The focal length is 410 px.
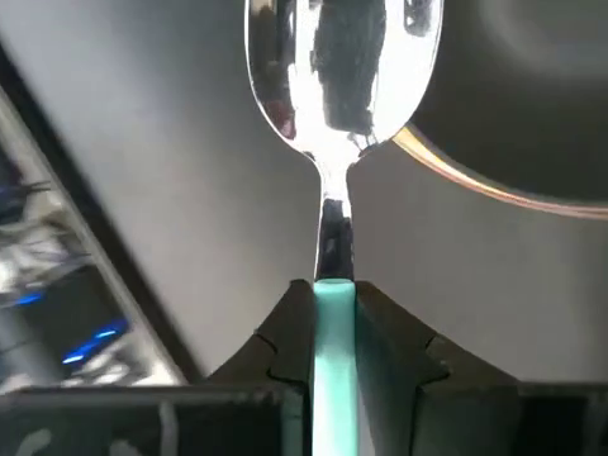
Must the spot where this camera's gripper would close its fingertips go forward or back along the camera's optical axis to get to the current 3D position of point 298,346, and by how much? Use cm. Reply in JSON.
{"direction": "back", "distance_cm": 4.0}

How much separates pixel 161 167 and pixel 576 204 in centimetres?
31.6

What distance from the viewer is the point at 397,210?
0.859ft

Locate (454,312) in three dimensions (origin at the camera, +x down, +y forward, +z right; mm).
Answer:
(56, 273, 100)

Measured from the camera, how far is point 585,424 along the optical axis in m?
0.035

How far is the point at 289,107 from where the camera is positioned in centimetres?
11.7

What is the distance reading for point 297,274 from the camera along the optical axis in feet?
1.092

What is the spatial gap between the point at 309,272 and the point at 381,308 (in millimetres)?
238

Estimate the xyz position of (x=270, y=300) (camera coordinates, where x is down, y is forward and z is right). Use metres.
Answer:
(0.065, 0.365, -0.030)

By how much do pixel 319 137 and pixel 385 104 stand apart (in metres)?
0.020

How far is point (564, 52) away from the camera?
156 millimetres

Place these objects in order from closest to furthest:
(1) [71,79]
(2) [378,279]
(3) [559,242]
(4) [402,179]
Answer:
(3) [559,242]
(4) [402,179]
(2) [378,279]
(1) [71,79]

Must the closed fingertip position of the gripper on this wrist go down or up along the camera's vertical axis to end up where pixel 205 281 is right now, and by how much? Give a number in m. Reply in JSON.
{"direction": "down", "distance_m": 0.033}

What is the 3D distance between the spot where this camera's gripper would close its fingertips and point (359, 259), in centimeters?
18.7

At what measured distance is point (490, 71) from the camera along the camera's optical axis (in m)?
0.162

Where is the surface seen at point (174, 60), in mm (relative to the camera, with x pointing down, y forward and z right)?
(-124, 301, -96)

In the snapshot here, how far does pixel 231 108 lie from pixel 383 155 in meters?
0.116

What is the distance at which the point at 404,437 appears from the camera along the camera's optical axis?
68mm

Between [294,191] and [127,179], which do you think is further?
[127,179]

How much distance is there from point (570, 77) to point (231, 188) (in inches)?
9.28

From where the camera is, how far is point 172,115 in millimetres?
326

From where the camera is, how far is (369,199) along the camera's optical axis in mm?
268

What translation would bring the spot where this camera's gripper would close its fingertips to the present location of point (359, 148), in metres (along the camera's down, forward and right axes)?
(-0.042, 0.005, 0.007)

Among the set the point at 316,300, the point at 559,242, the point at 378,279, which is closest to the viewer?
the point at 316,300

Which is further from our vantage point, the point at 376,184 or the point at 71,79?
the point at 71,79

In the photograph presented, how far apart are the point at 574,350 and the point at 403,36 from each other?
22.5 cm

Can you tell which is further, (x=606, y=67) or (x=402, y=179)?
(x=402, y=179)
